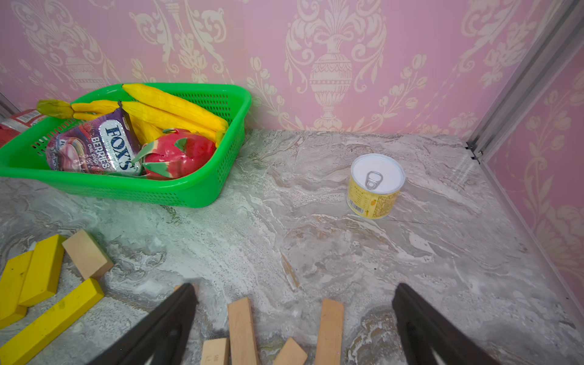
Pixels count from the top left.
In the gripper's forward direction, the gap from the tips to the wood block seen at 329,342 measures 6 cm.
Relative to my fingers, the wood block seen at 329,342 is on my right.
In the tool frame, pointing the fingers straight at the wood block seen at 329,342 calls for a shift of 4 cm right and 15 cm down.
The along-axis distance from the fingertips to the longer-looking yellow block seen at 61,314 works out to 9 cm.
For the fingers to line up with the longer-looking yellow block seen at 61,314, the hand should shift 28 cm left.
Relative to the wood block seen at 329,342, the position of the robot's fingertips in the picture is higher.
